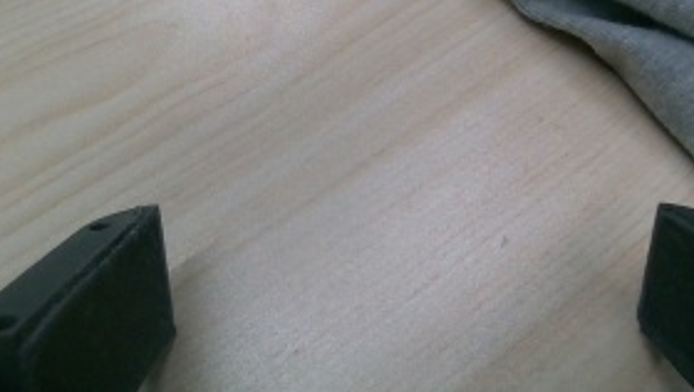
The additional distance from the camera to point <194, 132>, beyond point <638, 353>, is twenty-three millimetres.
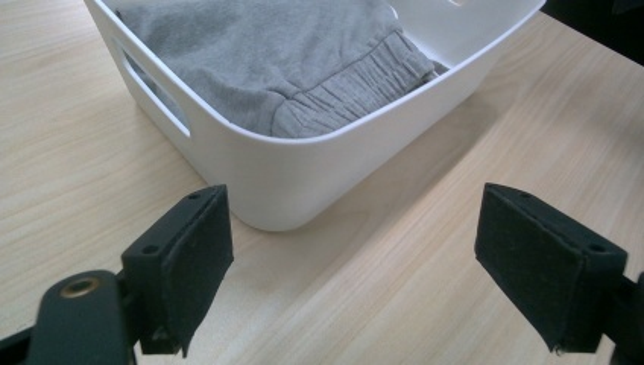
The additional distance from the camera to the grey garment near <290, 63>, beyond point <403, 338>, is forty-eight millimetres.
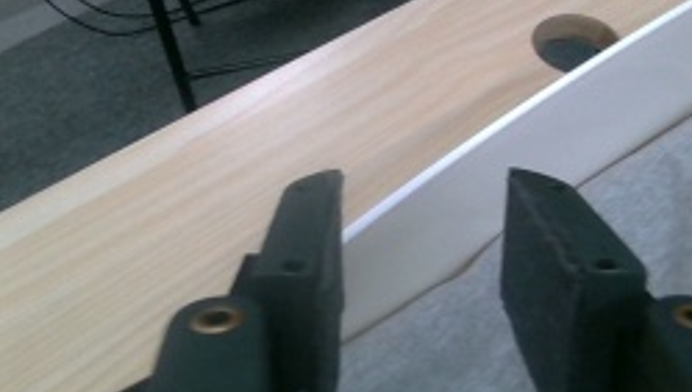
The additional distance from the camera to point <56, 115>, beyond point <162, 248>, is nine hundred fifty millimetres.
